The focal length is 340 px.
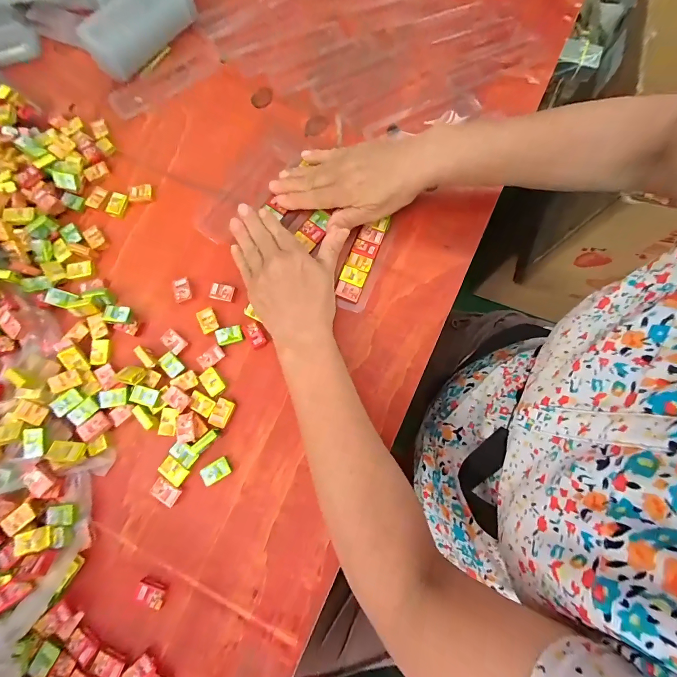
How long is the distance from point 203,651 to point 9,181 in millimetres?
493

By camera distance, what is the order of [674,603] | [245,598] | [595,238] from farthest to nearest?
1. [595,238]
2. [245,598]
3. [674,603]

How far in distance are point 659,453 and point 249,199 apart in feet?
1.313

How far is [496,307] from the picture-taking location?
104.2 centimetres

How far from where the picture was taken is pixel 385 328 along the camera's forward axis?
350 millimetres

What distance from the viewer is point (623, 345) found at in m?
0.219

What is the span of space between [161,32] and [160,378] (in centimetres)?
42.5

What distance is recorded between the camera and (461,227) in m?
0.371

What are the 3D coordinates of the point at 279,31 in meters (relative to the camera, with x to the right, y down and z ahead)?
(-0.076, -0.395, 0.437)

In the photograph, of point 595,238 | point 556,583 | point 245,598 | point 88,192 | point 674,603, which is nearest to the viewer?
point 674,603

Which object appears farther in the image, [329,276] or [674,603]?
[329,276]

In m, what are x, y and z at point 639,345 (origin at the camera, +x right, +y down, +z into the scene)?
(0.188, 0.004, 0.212)

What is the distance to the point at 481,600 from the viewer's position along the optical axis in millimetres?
204

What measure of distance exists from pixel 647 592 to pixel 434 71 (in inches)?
20.12

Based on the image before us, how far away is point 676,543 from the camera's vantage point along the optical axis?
15.2 centimetres

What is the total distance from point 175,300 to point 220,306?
0.048 metres

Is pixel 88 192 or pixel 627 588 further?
pixel 88 192

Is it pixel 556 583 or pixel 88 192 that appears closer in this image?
pixel 556 583

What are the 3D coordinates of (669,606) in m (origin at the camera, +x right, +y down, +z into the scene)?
(0.133, 0.107, 0.136)

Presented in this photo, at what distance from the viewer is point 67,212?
0.377 m

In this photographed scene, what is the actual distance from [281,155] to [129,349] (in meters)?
0.271

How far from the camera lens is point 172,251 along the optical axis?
0.369 metres

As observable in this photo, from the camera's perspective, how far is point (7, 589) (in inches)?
10.70
